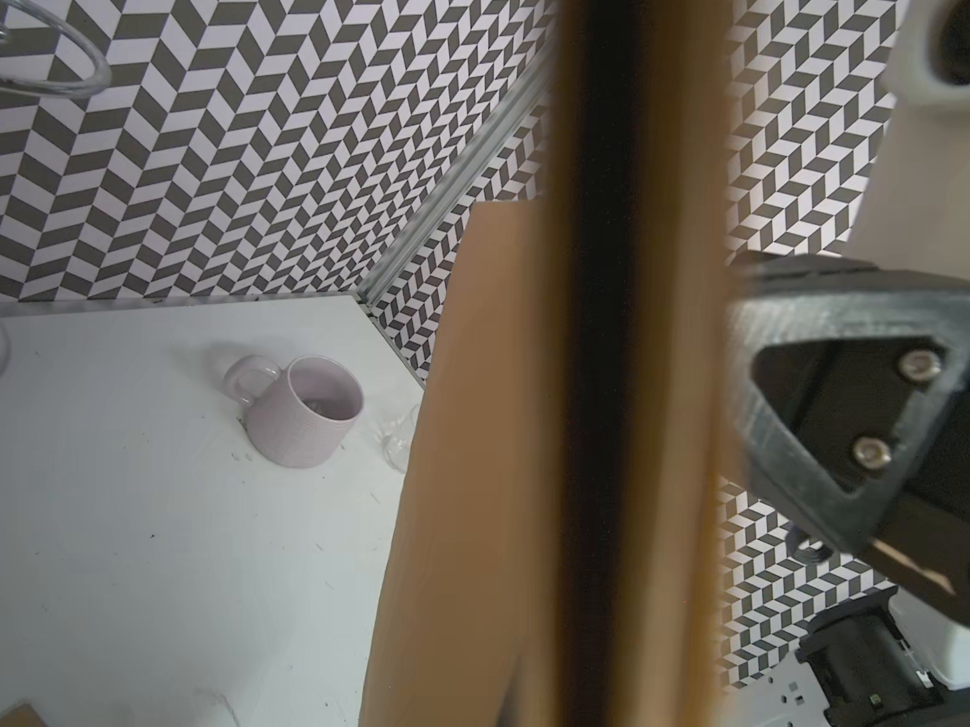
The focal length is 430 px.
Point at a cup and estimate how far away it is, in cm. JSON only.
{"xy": [299, 418], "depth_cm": 46.2}
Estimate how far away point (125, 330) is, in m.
0.45
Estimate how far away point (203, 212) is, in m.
0.46
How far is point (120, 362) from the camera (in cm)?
42.6
